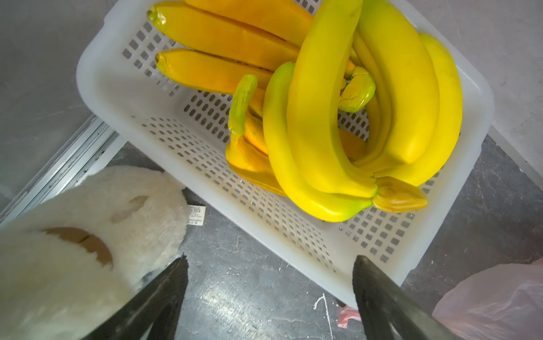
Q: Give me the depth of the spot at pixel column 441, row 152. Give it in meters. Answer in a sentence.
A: Looking through the camera, the spot at pixel column 441, row 152 is about 0.18 m away.
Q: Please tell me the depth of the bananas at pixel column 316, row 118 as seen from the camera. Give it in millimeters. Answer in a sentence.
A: The z-distance from the camera to the bananas at pixel column 316, row 118 is 151 mm.
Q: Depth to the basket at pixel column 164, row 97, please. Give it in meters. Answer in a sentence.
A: Along the camera's viewing axis, the basket at pixel column 164, row 97 is 0.22 m out.
